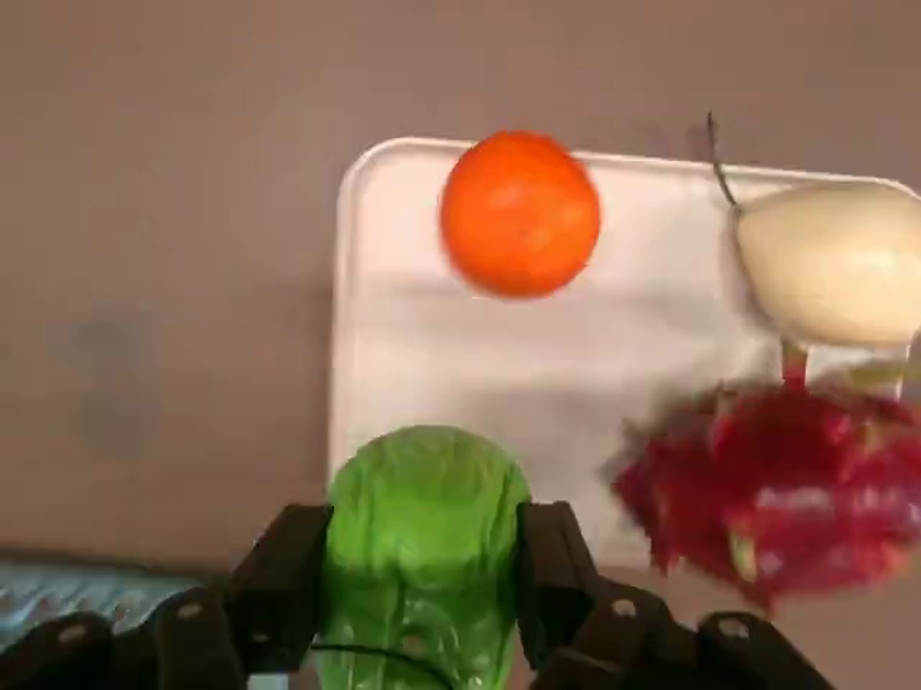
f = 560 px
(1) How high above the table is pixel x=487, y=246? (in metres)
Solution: 0.068
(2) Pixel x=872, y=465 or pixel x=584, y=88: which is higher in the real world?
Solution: pixel x=872, y=465
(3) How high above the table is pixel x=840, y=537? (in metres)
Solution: 0.088
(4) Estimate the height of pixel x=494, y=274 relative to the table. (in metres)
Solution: 0.063
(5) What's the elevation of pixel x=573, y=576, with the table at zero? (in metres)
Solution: 0.201
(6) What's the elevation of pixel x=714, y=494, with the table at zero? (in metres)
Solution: 0.073
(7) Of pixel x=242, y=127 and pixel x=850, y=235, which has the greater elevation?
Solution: pixel x=850, y=235
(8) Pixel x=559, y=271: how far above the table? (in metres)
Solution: 0.064
